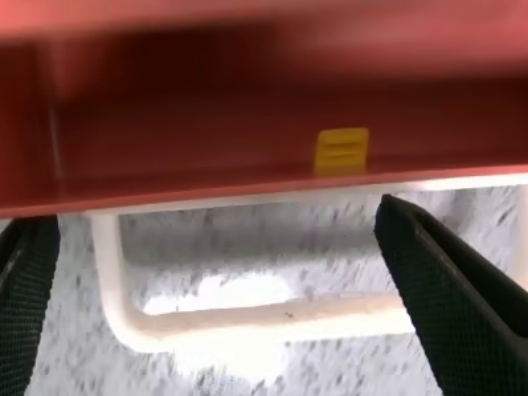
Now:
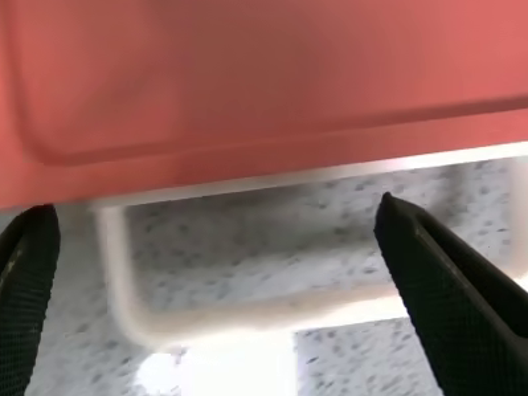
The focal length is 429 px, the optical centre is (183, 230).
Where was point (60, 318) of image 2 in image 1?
hidden
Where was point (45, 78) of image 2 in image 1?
out of view
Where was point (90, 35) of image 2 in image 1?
out of view
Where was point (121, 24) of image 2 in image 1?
out of view
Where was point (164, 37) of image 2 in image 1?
out of view
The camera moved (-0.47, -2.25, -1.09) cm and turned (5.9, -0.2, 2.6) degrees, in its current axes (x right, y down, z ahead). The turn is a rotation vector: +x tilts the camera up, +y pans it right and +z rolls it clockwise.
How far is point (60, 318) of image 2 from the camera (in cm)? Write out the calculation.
Same point in image 1: hidden, so can't triangulate
Depth: about 18.5 cm
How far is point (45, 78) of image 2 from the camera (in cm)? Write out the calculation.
Same point in image 1: out of view, so can't triangulate
Depth: about 10.5 cm
